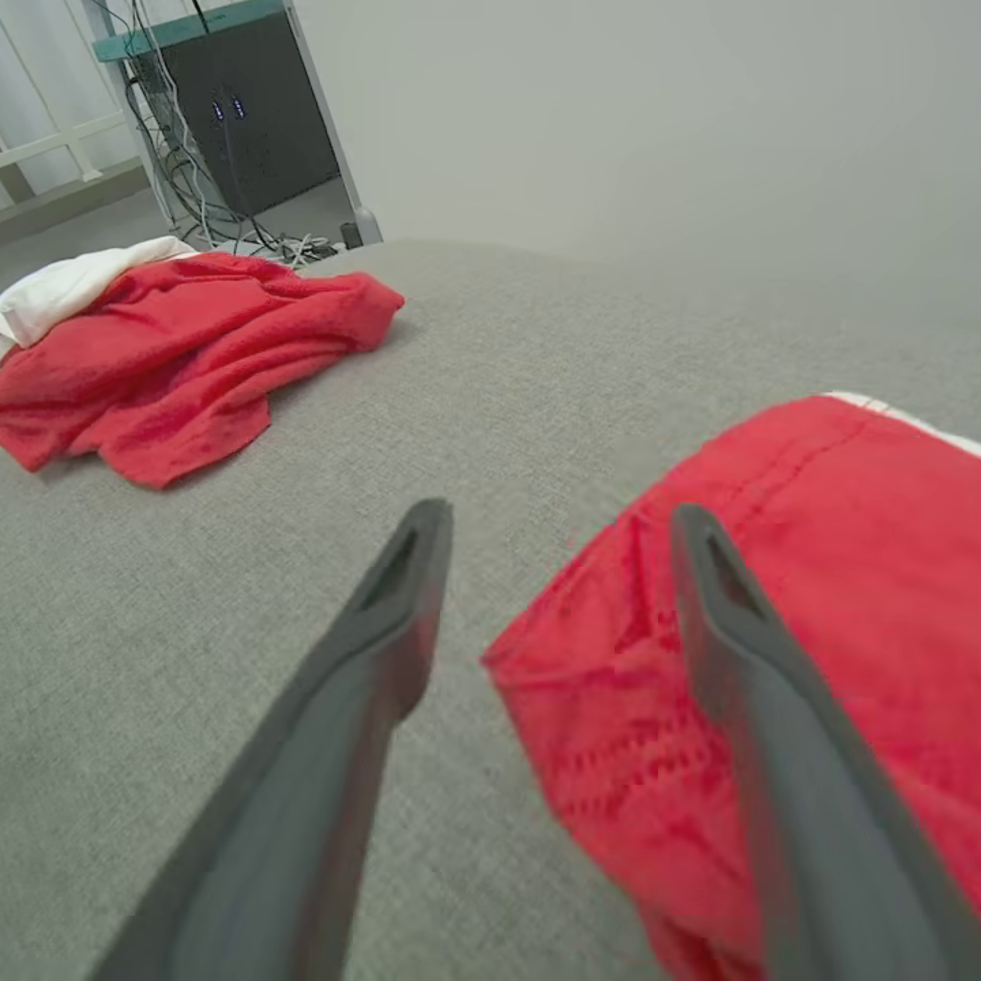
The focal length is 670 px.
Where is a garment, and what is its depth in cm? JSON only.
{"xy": [150, 376], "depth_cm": 32.3}
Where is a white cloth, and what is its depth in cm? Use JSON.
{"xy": [53, 290], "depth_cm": 32.9}
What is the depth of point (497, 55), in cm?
71.6
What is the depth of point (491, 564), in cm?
22.5
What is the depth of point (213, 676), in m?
0.21
